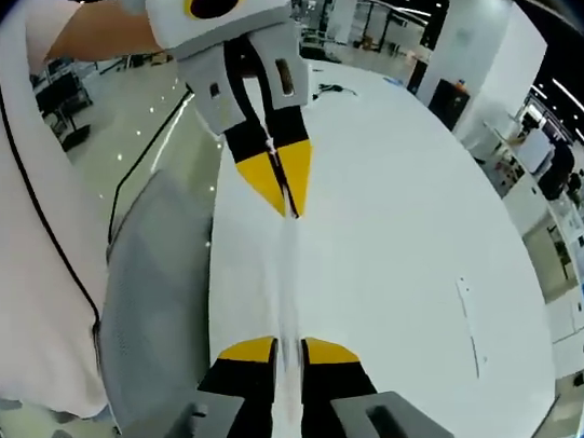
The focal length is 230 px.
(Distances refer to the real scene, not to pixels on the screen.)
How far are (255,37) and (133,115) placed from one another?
3.296m

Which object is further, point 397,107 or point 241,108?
point 397,107

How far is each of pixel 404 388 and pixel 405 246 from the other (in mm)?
322

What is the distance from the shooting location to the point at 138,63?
3.350 metres

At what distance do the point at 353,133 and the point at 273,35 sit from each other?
71.3 cm

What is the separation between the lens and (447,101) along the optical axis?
6.201 feet

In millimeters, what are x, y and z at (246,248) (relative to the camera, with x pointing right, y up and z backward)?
(-89, -58, -439)

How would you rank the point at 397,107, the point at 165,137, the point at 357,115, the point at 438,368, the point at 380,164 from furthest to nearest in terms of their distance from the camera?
the point at 165,137 → the point at 397,107 → the point at 357,115 → the point at 380,164 → the point at 438,368

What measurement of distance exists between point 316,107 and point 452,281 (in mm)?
776

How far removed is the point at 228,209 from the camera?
0.488m

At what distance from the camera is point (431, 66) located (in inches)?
84.84

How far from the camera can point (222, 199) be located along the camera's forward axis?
19.81 inches

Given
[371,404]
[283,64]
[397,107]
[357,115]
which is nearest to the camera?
[371,404]

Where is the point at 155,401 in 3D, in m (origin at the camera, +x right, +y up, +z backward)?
(-0.175, -0.234, -0.182)

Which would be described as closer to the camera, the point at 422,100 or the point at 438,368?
the point at 438,368

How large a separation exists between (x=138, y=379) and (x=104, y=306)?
0.103 m

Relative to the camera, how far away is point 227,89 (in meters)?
0.119

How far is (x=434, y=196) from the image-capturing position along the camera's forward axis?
2.046 ft

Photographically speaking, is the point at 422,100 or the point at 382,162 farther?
the point at 422,100

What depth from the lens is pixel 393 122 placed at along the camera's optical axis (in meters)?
0.888

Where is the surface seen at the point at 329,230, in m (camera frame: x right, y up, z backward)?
(0.082, -0.025, -0.491)

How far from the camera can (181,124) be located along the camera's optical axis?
234.3 centimetres

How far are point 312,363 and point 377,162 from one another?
69.0cm
